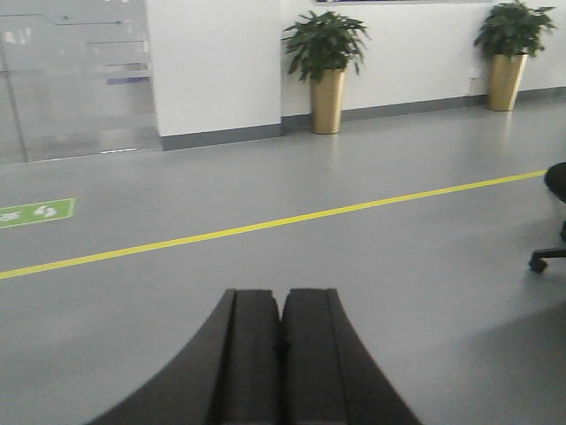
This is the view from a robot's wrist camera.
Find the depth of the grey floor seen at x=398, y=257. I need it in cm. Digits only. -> 185.1
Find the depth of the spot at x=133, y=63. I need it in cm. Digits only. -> 313.0
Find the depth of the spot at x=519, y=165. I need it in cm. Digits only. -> 282.9
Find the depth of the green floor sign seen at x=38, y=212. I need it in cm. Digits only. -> 234.8
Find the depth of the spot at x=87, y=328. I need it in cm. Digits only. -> 148.4
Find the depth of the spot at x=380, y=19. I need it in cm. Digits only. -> 380.7
